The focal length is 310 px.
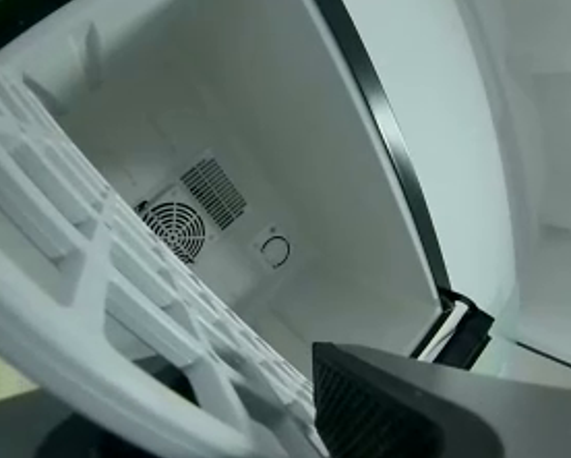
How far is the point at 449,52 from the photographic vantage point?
109.6cm

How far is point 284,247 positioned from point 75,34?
1.195 ft

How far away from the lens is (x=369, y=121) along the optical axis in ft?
0.650

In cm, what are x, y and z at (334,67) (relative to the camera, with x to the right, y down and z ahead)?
(3.2, -9.9, 17.6)

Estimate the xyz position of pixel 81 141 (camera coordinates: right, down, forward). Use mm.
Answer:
(-213, -87, 277)

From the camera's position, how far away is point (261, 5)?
0.168 meters

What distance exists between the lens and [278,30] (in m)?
0.178

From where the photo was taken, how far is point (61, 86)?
15.5 cm

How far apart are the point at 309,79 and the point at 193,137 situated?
0.186 meters

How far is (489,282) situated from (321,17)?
2009 mm

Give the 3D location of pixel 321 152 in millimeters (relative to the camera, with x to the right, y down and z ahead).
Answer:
(31, -64, 257)

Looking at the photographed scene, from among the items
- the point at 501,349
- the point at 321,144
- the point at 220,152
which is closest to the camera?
the point at 321,144

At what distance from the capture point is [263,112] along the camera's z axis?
27.4 centimetres

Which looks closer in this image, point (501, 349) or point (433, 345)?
point (433, 345)

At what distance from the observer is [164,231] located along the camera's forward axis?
1.135 feet

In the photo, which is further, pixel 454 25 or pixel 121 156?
pixel 454 25

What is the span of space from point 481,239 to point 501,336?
110.1cm

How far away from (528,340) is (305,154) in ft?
9.432

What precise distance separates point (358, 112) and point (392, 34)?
0.952m

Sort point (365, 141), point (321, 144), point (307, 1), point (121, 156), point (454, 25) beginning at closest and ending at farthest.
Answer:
point (307, 1)
point (365, 141)
point (321, 144)
point (121, 156)
point (454, 25)

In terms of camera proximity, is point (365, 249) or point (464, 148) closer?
point (365, 249)

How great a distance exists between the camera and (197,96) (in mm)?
325

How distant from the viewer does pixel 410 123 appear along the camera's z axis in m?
1.016
